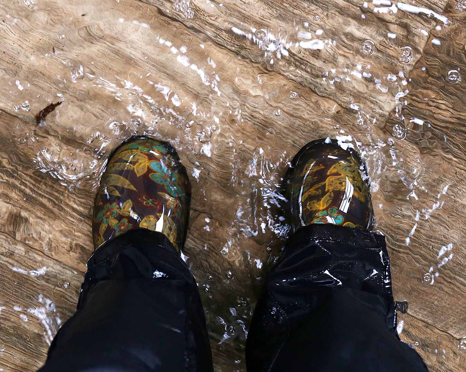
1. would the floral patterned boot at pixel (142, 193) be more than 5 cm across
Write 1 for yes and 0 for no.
1
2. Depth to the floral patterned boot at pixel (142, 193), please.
Looks like 552 mm.
